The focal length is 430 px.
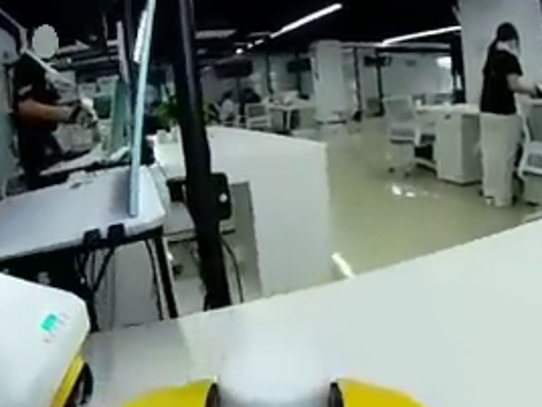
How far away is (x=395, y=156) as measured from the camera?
171.21 inches

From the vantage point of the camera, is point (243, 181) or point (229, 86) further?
point (229, 86)

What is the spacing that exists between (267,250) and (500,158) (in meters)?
2.143

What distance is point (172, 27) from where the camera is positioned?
1.674 feet

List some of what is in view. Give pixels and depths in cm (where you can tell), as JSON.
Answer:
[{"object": "desk", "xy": [39, 215]}, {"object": "white cap", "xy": [274, 387], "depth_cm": 10.3}]

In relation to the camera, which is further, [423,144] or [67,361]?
[423,144]

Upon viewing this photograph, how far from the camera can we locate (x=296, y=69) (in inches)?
192.96

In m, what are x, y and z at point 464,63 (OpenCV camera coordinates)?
(2.367, -1.703, 4.639)

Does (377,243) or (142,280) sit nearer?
(142,280)

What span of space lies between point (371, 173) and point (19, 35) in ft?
15.361

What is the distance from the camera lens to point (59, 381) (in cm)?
9.3

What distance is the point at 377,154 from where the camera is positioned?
15.381 ft

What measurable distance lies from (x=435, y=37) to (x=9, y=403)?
18.584 feet

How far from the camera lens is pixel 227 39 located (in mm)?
4795

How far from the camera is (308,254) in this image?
202.5cm

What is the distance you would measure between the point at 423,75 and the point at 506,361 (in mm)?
5124

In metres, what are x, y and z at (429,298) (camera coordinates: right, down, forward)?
(0.193, 0.116, 0.485)

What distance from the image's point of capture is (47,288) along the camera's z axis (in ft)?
0.389
